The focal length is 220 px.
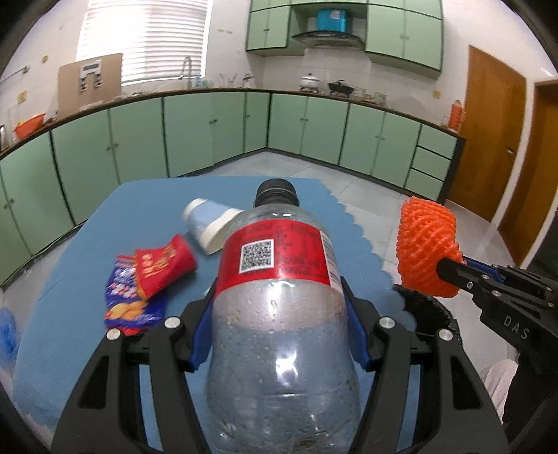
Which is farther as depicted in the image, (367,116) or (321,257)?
(367,116)

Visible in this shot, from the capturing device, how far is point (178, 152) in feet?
5.027

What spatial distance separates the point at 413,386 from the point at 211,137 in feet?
6.674

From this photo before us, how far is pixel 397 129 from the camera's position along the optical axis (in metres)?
1.628

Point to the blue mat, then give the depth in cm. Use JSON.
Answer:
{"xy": [105, 217], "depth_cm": 34.1}

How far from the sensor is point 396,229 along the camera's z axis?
134.3cm

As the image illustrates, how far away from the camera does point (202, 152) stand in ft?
5.689

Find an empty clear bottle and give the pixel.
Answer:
(279, 300)

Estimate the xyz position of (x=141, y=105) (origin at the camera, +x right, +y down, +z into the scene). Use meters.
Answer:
(-0.969, -0.857, 1.065)

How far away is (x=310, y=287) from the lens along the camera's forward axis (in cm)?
7.9

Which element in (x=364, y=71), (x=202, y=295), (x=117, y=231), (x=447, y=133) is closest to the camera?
(x=202, y=295)

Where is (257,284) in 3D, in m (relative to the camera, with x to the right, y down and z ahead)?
(-0.009, 0.020, 0.076)

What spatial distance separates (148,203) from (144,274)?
245 millimetres

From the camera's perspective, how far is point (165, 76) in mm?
1468

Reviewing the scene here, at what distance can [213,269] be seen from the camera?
0.270 meters

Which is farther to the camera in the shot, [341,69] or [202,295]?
[341,69]

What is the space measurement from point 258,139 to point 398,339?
8.332 feet

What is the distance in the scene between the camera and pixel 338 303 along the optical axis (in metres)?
0.081

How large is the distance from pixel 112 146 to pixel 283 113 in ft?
5.952
